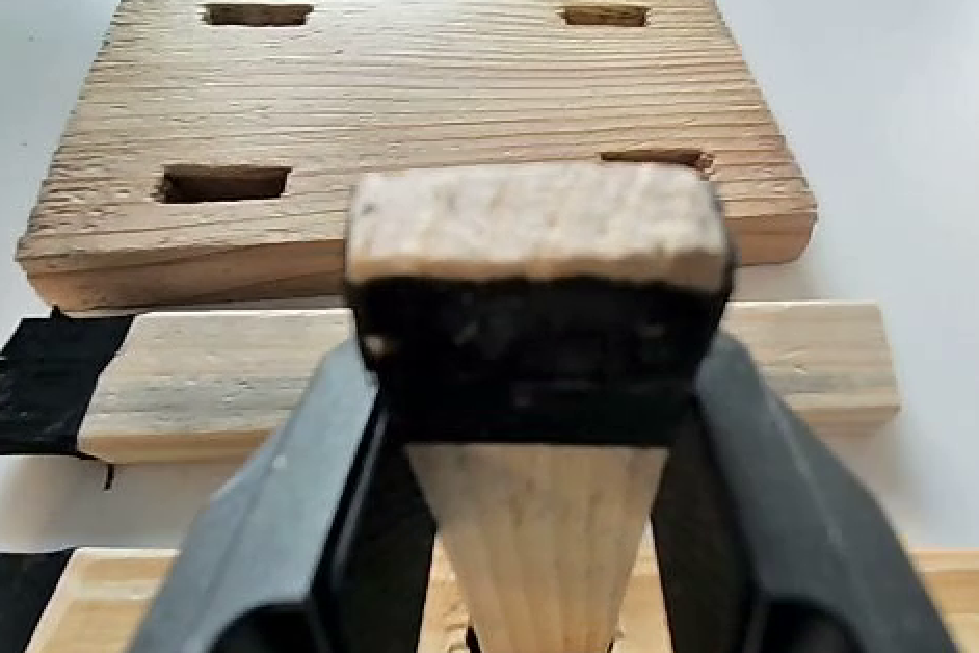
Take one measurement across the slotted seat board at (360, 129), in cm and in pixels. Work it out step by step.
Physical size: about 19.6 cm
Edges: (57, 151), (762, 101)
Apparent size = sqrt((762 - 57)^2 + (151 - 101)^2) = 707 px
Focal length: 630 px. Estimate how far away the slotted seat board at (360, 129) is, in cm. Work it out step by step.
Depth = focal length * physical size / apparent size = 630 * 19.6 / 707 = 17.5 cm
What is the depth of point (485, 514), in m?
0.077
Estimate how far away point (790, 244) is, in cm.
18.2
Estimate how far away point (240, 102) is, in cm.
17.8
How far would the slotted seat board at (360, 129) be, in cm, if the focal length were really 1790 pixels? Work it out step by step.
Depth = focal length * physical size / apparent size = 1790 * 19.6 / 707 = 49.6 cm
